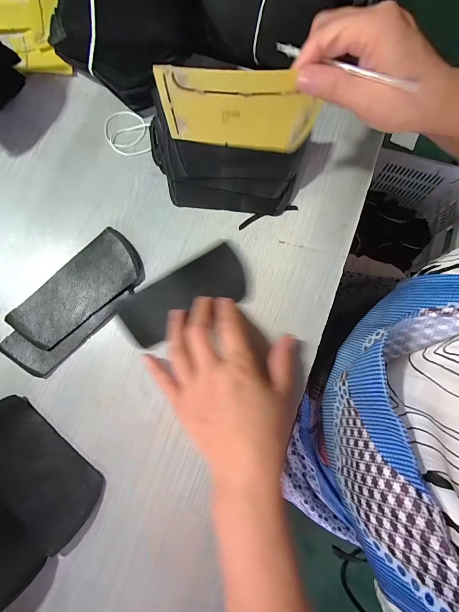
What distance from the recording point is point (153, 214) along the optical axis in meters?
0.312

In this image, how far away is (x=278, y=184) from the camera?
11.89 inches

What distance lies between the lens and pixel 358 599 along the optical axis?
32.7cm

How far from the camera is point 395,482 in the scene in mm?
180

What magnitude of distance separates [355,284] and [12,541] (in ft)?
1.703

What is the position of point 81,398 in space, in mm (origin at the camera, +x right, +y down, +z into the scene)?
(-150, 94, 273)

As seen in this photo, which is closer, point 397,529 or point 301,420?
point 397,529

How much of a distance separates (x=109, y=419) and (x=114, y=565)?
0.123 m

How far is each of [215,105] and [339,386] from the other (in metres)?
0.275

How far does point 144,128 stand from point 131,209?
0.108 meters

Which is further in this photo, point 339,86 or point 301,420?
point 301,420

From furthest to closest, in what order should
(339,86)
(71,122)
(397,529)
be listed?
(71,122) → (339,86) → (397,529)

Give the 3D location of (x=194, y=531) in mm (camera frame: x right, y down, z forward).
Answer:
(-33, 207, 247)

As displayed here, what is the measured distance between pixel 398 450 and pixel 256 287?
0.598 feet

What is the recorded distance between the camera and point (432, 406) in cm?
17.8

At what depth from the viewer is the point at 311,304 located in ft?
0.935

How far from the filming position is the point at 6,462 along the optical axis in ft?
0.814

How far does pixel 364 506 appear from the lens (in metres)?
0.195

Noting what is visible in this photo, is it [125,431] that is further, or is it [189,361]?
[125,431]

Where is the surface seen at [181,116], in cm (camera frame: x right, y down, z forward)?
(-4.4, -17.5, 24.8)

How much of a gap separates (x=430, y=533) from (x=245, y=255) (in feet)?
0.842

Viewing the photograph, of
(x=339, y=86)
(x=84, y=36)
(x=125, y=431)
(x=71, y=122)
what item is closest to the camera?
(x=339, y=86)

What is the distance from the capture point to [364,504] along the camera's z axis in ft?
0.641
